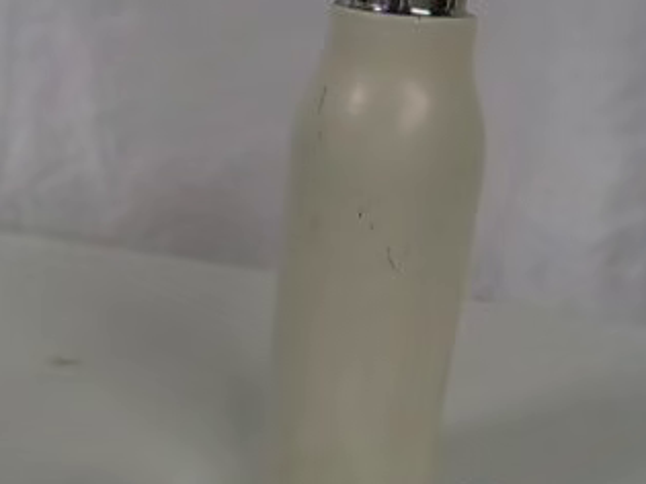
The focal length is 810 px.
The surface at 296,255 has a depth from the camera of 263 millimetres.
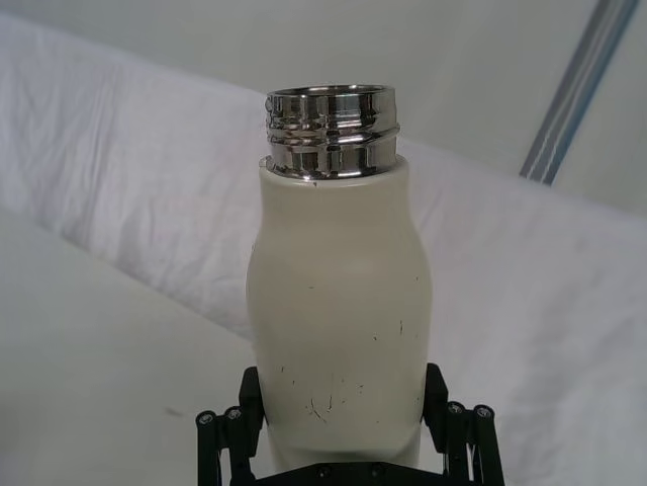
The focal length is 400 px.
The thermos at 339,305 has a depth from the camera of 125 millimetres.
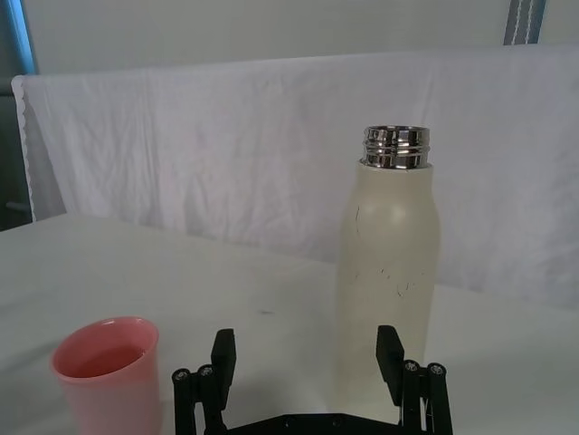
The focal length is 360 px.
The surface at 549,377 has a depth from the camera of 331 millimetres.
